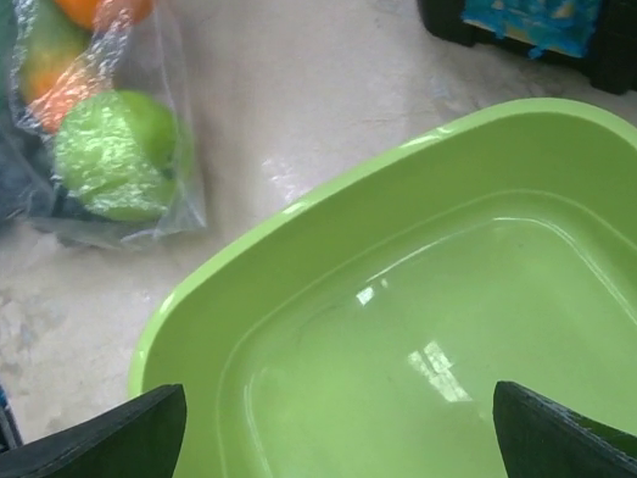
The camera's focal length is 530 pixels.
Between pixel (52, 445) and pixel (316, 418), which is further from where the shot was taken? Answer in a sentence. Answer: Of pixel (316, 418) and pixel (52, 445), the more distant from the viewpoint is pixel (316, 418).
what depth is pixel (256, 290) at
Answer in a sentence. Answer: The distance between the camera and pixel (256, 290) comes out to 11.4 in.
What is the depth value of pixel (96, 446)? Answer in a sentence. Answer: Pixel (96, 446) lies at roughly 3.8 in from the camera.
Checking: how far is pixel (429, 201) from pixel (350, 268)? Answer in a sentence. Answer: The estimated distance from pixel (350, 268) to pixel (429, 201) is 2.4 in.
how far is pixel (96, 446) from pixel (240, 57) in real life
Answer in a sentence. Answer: The 3D distance between pixel (240, 57) and pixel (96, 446) comes to 13.9 in.
